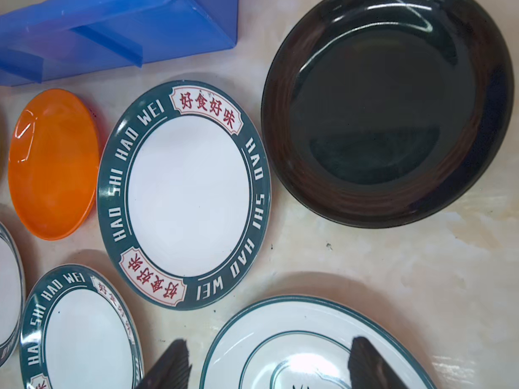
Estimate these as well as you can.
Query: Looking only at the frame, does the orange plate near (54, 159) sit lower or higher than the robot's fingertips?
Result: higher
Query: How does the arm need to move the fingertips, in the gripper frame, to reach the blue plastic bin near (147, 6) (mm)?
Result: left 67, then up 104, then forward 129
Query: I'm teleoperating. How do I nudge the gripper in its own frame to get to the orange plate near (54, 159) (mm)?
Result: left 235, then down 23, then forward 239
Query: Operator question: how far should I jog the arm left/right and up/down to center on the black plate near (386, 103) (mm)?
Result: right 83, then up 52
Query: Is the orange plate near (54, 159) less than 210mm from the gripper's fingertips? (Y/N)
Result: N
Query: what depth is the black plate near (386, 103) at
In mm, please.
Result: 192
